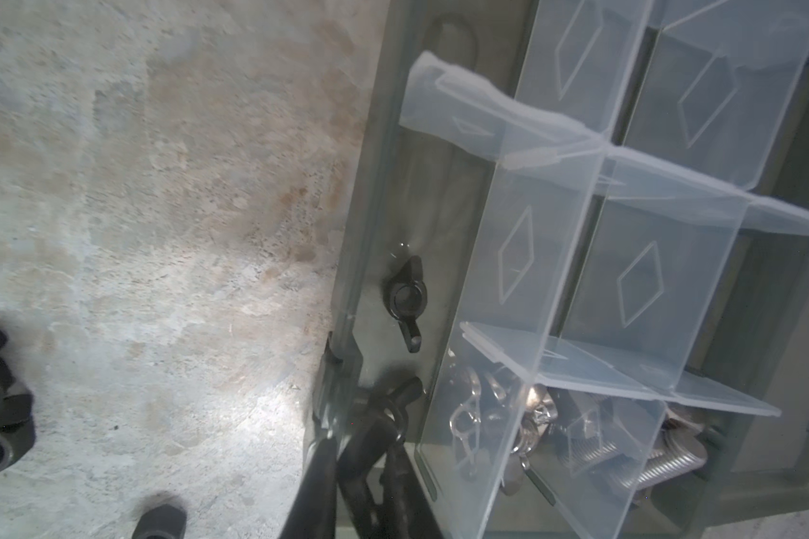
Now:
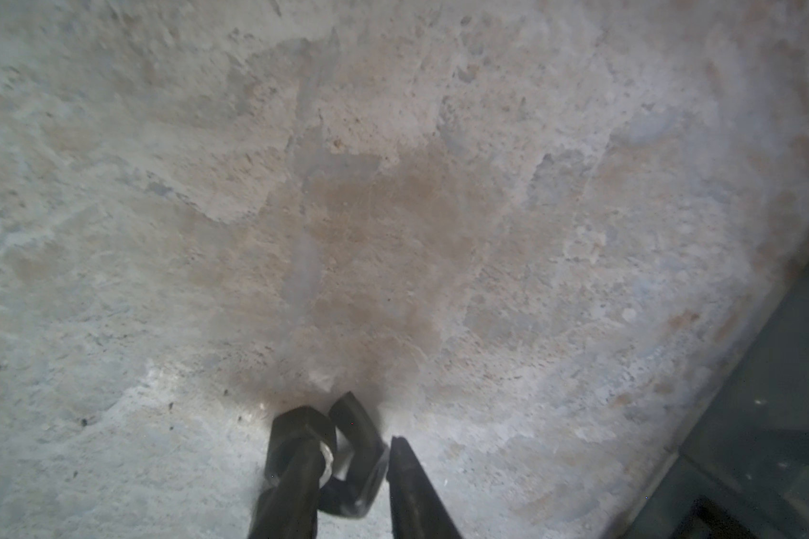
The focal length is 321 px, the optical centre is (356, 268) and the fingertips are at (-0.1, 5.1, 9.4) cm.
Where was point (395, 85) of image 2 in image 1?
out of view
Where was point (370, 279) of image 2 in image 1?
out of view
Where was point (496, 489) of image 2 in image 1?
[192, 373]
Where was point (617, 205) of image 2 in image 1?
[182, 116]
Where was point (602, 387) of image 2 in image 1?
[246, 267]
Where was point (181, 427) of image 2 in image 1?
out of view
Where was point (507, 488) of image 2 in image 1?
[202, 370]
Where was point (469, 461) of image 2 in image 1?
[156, 355]
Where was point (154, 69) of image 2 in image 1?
out of view
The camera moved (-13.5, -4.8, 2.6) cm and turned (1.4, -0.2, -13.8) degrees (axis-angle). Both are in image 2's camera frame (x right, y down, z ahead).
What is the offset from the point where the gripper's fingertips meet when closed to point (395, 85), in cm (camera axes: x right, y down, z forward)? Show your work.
Same point in image 1: out of view, so can't triangulate
Depth by eye ≈ 8.7 cm
Right of the camera ≈ 1.1 cm
Down from the camera ≈ -4.6 cm
From the fingertips = (right, down, depth) − fingertips = (1.1, -4.6, 8.7) − (-0.1, 5.1, 9.4) = (1.2, -9.7, -0.7) cm
Between the fingers? no
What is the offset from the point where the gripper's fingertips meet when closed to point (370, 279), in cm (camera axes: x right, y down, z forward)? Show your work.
Same point in image 1: out of view, so can't triangulate
Depth by eye ≈ 9.7 cm
Right of the camera = (x − centre x) × depth ÷ focal length = (370 − 356) × 9.7 ÷ 321 = 0.4 cm
Down from the camera = (y − centre y) × depth ÷ focal length = (279 − 268) × 9.7 ÷ 321 = 0.3 cm
From the fingertips = (right, down, depth) − fingertips = (0.4, 0.3, 9.7) − (-0.1, 5.1, 9.4) = (0.5, -4.8, 0.3) cm
Between the fingers? no
